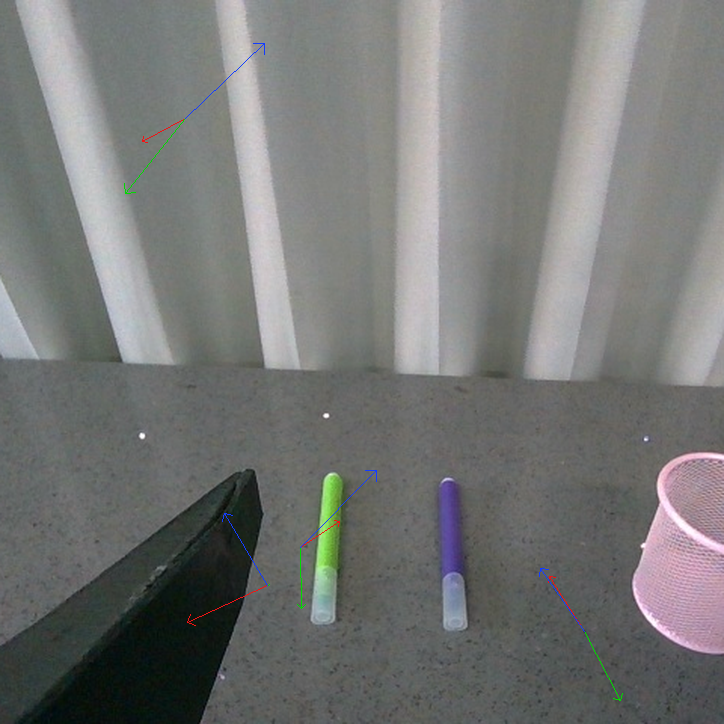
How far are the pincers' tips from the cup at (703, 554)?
29.4 cm from the fingertips.
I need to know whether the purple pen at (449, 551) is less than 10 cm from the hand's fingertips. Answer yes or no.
no
